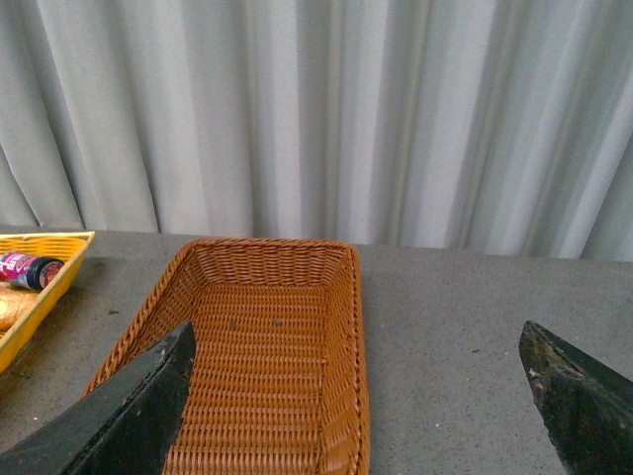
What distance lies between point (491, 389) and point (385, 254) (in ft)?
0.974

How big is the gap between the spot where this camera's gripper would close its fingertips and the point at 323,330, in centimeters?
39.8

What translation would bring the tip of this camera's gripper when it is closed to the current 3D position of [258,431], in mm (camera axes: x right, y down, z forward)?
(-63, 155, 266)

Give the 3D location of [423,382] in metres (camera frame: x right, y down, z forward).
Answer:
(0.118, 0.155, 0.434)

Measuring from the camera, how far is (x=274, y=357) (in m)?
0.444

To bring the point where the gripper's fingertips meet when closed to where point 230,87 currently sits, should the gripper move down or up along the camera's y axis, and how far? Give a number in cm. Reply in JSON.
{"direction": "up", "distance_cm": 25.2}

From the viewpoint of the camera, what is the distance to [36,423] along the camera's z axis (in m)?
0.391

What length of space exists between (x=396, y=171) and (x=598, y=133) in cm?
30.0

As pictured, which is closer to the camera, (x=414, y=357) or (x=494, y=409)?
(x=494, y=409)

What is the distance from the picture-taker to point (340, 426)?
347 millimetres

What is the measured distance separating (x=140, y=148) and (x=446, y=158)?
1.646ft

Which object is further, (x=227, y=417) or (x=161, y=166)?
(x=161, y=166)

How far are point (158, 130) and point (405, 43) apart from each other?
405mm

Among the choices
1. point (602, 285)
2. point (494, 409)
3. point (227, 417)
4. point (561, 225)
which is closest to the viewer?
point (227, 417)

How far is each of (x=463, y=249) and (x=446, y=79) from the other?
289 mm

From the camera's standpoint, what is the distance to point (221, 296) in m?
0.542

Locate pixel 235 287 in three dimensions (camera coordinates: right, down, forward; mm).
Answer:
(-115, 64, 560)

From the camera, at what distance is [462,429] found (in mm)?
385

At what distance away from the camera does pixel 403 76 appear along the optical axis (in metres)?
0.582

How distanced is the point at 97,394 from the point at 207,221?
65.2cm

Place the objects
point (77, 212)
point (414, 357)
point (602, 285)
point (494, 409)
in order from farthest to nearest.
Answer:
1. point (77, 212)
2. point (602, 285)
3. point (414, 357)
4. point (494, 409)

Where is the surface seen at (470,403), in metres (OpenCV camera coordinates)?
(0.161, 0.169, 0.411)

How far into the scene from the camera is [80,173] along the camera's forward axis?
2.230 ft

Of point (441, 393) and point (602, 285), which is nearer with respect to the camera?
point (441, 393)

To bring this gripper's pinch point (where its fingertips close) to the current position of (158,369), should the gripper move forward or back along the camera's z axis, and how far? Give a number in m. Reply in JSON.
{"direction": "back", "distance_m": 0.021}

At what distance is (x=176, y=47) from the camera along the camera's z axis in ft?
1.788

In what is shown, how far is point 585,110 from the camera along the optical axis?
22.79 inches
